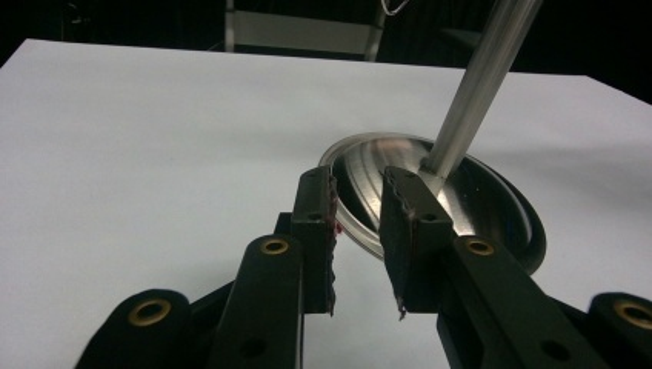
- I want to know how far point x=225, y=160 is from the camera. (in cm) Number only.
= 21.3
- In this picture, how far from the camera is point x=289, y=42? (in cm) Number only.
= 160.9
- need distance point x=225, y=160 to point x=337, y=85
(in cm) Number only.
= 18.1
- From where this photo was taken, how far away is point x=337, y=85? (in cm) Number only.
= 35.1
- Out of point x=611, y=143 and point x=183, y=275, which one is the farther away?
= point x=611, y=143
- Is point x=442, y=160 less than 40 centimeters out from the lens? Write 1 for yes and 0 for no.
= 1
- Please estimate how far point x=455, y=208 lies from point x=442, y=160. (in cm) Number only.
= 3.1
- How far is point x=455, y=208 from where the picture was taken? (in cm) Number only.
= 20.6
